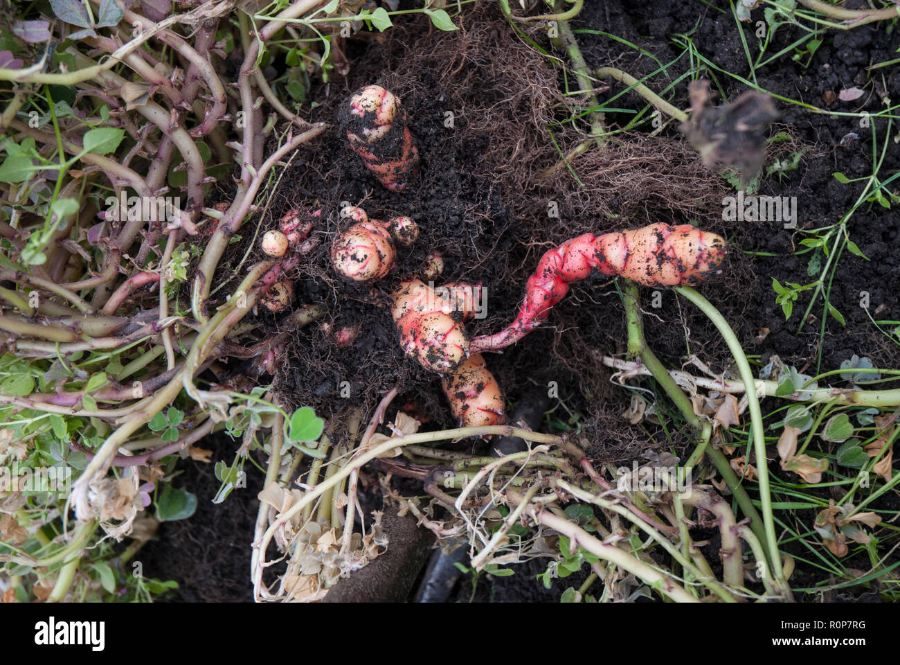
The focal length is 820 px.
Question: Find the distance between the small round tuber at pixel 381,136 and the camera. (in m)
Answer: 0.341 meters

Question: please estimate depth for the spot at 237,515
(in m)
Answer: 0.458 meters

Question: What's the depth to the knobbly tuber at pixel 612,258, in m?
Answer: 0.349 meters

Question: Give me the depth of the green stem at pixel 753,424. (in m)
Answer: 0.330 meters

Question: does the camera sit more than 0.5 meters from the pink stem at pixel 128,290
(yes/no)
Answer: no

Question: Along the viewing direction, how far away is the spot at 412,188, in m?
Answer: 0.366 meters

